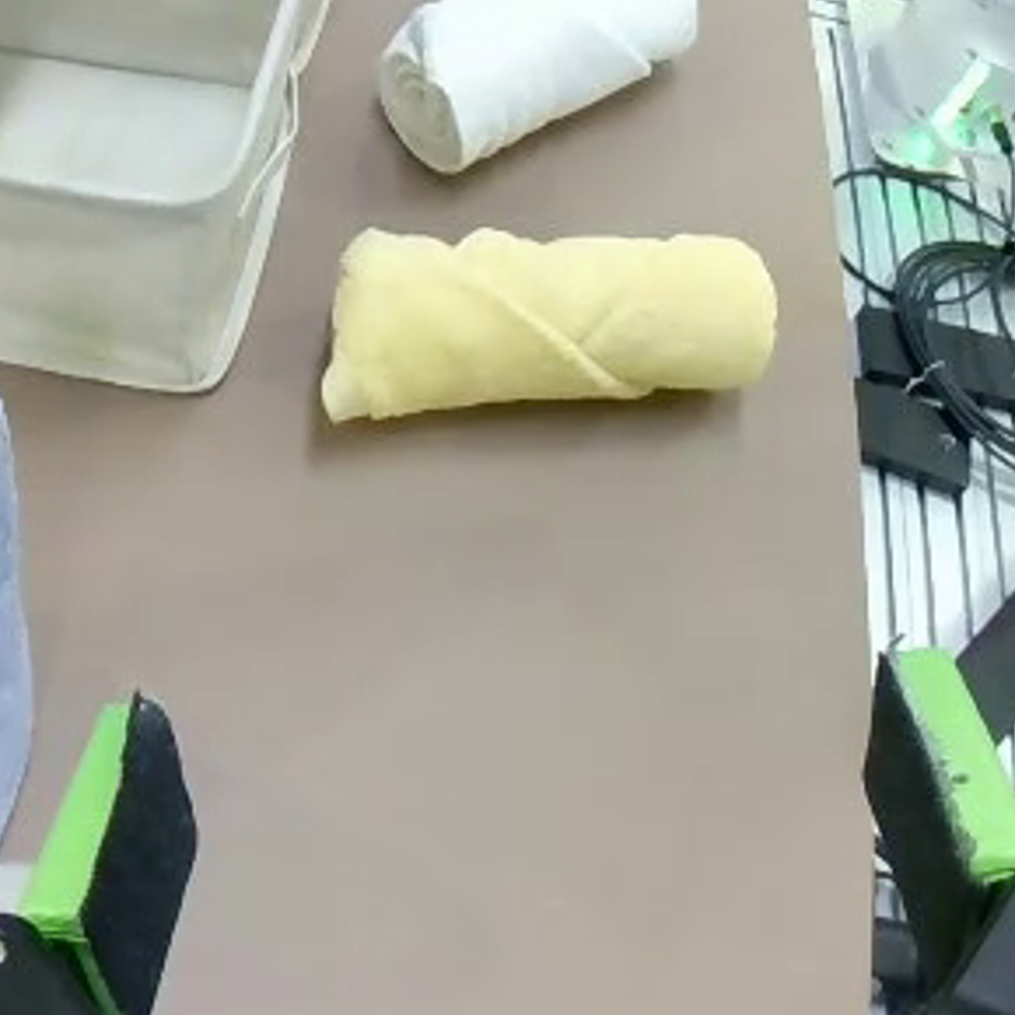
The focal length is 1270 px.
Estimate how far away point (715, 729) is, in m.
0.546
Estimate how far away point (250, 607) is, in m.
0.549
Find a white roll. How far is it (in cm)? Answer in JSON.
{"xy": [509, 57], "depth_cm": 68.1}
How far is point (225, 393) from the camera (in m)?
0.610
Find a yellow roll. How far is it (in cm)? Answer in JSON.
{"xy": [491, 320], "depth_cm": 57.3}
